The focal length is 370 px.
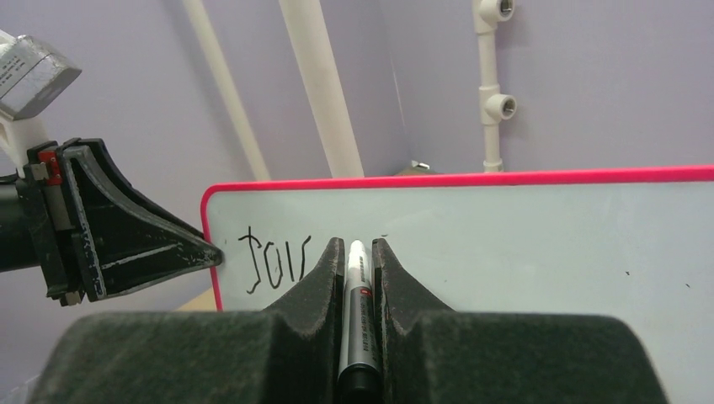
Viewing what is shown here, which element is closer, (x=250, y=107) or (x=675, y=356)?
(x=675, y=356)

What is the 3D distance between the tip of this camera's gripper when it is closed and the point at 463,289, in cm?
8.1

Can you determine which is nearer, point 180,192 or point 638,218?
point 638,218

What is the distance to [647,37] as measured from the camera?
426 mm

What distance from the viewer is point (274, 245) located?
264 millimetres

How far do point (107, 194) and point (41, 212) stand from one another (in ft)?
0.110

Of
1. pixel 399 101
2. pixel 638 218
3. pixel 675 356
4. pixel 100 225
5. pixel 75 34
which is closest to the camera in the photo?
pixel 675 356

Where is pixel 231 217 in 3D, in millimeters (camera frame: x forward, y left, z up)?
(282, 102, -8)

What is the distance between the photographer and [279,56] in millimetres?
640

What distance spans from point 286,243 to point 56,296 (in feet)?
0.463

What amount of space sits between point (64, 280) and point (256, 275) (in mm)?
117

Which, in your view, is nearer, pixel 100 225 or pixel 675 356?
pixel 675 356

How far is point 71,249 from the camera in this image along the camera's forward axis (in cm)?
22.8

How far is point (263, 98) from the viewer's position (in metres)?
0.643

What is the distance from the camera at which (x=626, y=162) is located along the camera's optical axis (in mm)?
506

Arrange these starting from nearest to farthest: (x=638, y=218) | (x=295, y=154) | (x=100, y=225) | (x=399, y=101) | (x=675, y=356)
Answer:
(x=675, y=356) → (x=638, y=218) → (x=100, y=225) → (x=295, y=154) → (x=399, y=101)

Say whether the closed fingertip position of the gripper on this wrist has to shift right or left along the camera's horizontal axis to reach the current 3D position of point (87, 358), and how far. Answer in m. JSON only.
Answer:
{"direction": "left", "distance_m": 0.022}

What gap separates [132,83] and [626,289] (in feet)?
2.036

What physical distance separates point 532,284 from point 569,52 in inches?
17.81

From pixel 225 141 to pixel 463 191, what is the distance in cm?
53.0

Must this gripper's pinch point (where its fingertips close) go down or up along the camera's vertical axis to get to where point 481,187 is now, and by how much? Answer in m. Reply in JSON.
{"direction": "up", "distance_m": 0.036}

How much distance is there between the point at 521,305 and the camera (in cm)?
18.9

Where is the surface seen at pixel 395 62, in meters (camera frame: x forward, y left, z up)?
(0.782, -0.067, 0.310)

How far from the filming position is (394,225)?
0.216 m

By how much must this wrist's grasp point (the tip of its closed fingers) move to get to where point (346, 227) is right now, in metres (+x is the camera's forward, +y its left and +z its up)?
(0.085, 0.009, 0.013)

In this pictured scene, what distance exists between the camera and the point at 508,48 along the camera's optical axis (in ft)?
1.873

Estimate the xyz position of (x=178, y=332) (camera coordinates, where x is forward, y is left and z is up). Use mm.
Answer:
(34, 17, -12)
